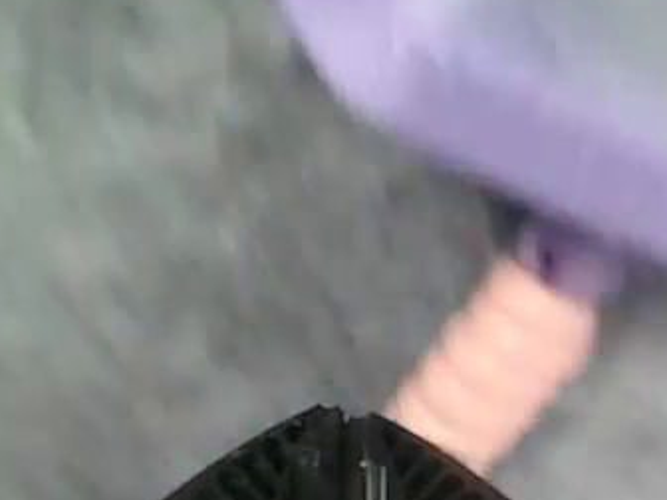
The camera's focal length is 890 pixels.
**Find the distance between pixel (x=62, y=417) and the camera. Use inches.**
4.8

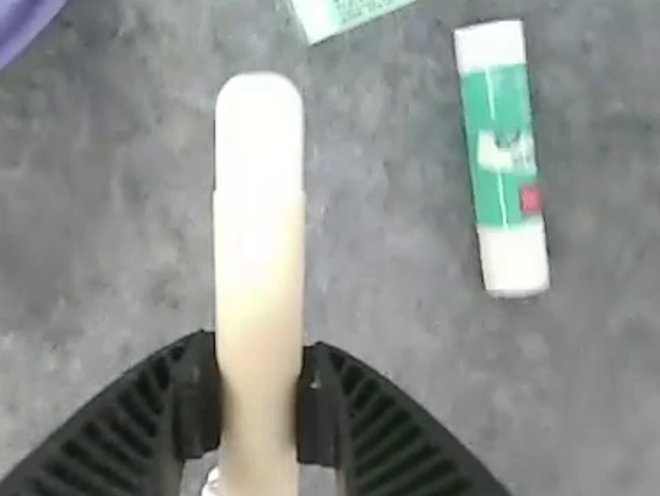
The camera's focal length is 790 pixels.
**Find the distance between pixel (x=260, y=315) and the camera. Use inches.**
4.8

